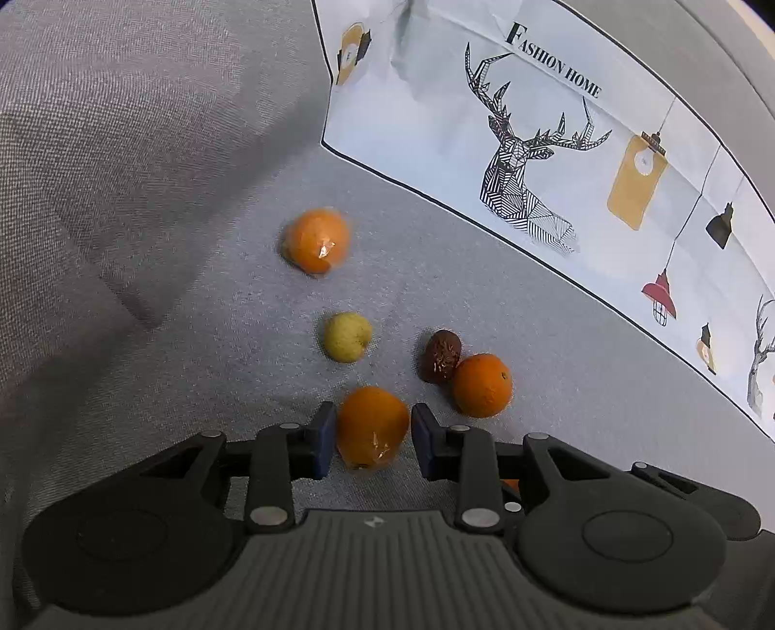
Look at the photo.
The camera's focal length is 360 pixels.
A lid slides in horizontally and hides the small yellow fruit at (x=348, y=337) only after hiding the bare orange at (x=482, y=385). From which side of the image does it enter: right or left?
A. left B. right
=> B
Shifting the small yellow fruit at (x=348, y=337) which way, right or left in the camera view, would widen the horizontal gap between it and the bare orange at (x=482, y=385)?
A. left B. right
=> A
